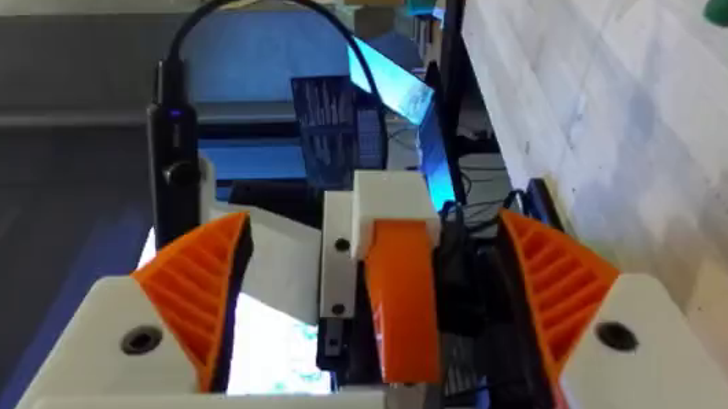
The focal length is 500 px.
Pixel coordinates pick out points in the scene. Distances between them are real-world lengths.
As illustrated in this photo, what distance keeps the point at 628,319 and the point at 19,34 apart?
3888 millimetres

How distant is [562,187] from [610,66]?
130 millimetres

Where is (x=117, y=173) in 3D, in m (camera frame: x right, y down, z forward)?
(-1.568, -0.198, 3.197)

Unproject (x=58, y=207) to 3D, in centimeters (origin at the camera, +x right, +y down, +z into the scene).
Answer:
(-181.6, 2.0, 298.8)

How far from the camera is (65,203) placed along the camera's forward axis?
300.8 centimetres

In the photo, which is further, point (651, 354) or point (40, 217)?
point (40, 217)

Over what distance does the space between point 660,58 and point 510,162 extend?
0.339 metres

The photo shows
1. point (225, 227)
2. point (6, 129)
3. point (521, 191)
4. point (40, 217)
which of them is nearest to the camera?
point (225, 227)

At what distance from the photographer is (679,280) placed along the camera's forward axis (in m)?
0.287

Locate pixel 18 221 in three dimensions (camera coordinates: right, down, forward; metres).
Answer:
(-1.993, 0.098, 2.900)

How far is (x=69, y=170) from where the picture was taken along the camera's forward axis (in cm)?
319.1

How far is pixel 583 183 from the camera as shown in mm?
416

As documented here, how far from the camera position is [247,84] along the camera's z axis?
13.281 feet

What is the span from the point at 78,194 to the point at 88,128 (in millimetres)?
632

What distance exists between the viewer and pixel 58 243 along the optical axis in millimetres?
2811

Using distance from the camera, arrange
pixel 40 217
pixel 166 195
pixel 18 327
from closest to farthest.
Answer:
pixel 166 195
pixel 18 327
pixel 40 217

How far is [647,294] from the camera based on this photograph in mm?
119

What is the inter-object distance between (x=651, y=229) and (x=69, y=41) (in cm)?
362.6

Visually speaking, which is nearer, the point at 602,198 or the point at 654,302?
the point at 654,302

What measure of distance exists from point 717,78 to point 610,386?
0.225 meters

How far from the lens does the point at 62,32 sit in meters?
3.110

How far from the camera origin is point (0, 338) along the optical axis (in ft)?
7.927

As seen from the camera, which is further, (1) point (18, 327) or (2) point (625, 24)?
(1) point (18, 327)
